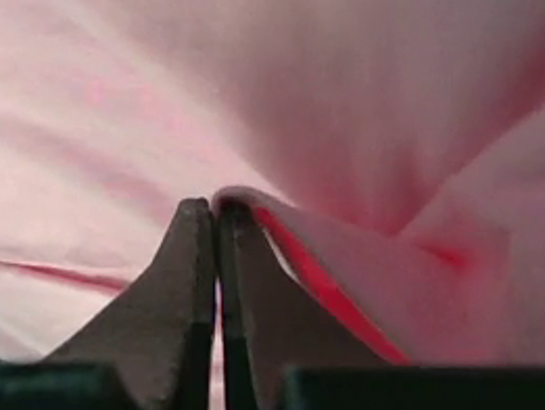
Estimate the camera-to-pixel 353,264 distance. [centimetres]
Looking through the camera, pixel 353,264 is about 15.0 cm away.
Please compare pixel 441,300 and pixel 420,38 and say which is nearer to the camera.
Between pixel 420,38 and pixel 441,300, the nearer to the camera turns out to be pixel 420,38.
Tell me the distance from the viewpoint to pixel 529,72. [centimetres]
The estimated depth of pixel 529,72 from the camera is 12.3 cm.
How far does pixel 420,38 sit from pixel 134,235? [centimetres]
Measured point to point, pixel 134,235 and pixel 420,38 are 16.6 cm apart.
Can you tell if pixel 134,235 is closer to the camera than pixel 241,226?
no
